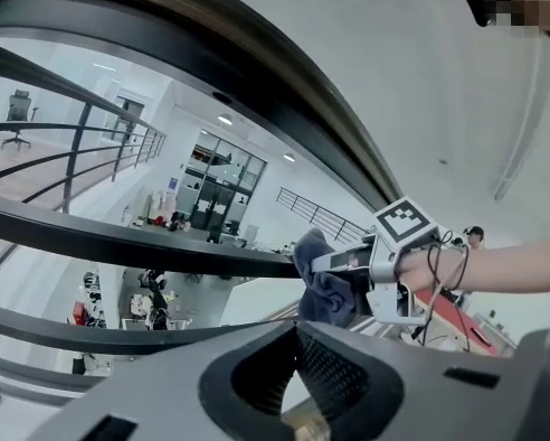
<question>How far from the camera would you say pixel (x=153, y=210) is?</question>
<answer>about 6.64 metres</answer>
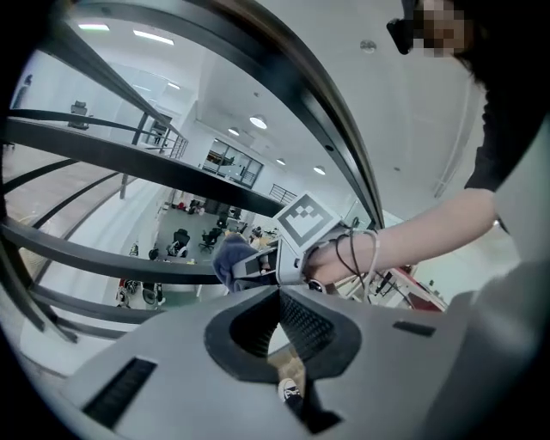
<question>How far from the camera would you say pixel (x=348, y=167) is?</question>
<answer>about 0.30 metres</answer>
